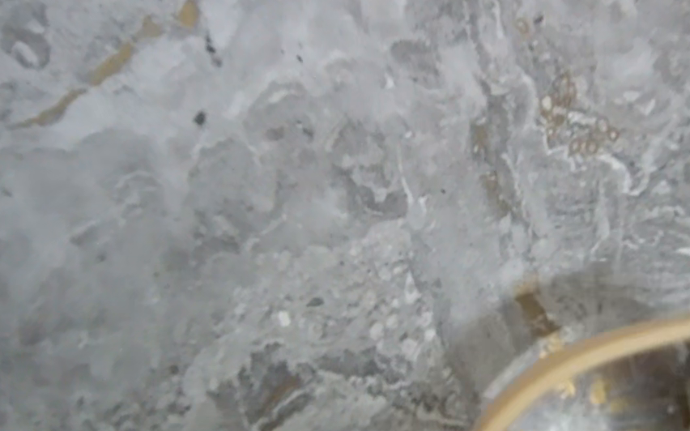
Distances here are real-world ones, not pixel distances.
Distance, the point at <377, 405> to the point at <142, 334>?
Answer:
1.6 inches.
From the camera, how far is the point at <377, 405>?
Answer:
3.8 inches.
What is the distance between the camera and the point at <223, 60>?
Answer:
4.0 inches.
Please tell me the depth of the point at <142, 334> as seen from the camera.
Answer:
3.9 inches.
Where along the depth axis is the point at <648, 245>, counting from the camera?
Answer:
3.9 inches.
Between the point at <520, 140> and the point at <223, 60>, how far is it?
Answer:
2.1 inches.
